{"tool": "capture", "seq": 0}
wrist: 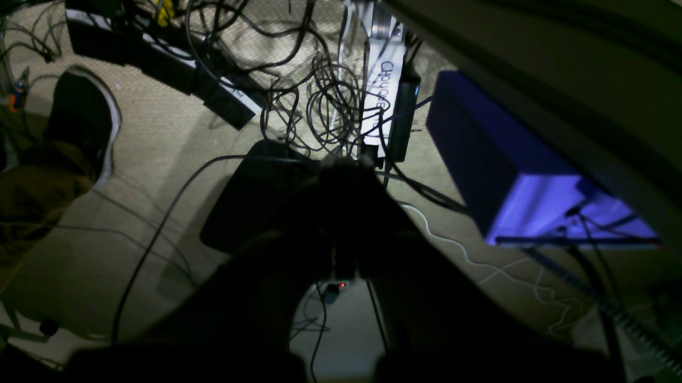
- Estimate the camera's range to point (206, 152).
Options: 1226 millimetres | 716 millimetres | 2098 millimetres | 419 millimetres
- 716 millimetres
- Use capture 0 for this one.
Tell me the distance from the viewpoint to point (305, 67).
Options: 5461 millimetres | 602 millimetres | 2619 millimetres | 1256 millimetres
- 602 millimetres
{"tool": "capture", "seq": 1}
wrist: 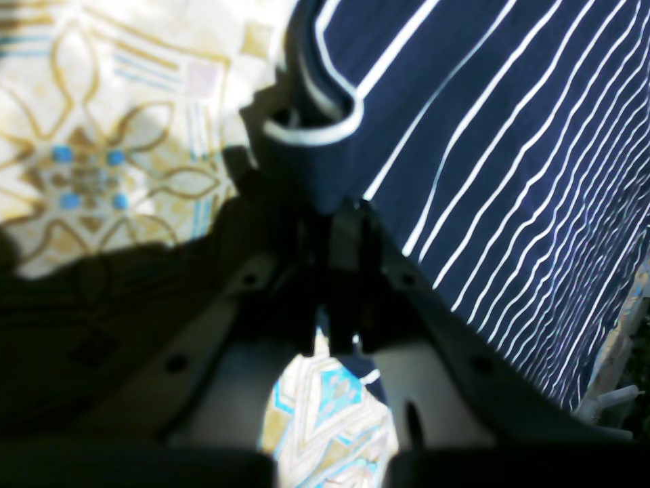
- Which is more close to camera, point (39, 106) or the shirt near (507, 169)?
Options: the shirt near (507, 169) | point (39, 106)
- point (39, 106)
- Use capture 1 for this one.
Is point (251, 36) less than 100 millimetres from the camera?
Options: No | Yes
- Yes
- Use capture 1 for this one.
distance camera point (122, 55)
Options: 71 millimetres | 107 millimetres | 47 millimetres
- 71 millimetres
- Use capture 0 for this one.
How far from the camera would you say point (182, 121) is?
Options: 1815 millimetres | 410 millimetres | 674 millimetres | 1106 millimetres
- 674 millimetres
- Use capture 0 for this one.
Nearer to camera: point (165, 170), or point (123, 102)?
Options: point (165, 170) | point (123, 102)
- point (123, 102)
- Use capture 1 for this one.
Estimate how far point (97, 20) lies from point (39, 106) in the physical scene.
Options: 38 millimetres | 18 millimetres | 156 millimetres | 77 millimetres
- 18 millimetres
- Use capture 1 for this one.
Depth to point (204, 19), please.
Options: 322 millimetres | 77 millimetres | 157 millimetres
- 77 millimetres
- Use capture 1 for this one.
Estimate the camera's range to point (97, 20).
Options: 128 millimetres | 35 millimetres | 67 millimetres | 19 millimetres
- 67 millimetres
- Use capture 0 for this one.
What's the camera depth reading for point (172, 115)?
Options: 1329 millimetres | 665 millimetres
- 665 millimetres
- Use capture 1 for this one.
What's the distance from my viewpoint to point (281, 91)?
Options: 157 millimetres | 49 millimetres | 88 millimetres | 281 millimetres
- 88 millimetres
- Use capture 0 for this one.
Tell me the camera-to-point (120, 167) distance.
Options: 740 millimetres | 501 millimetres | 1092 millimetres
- 740 millimetres
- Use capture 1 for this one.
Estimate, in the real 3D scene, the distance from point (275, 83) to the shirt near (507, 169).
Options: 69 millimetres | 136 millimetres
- 136 millimetres
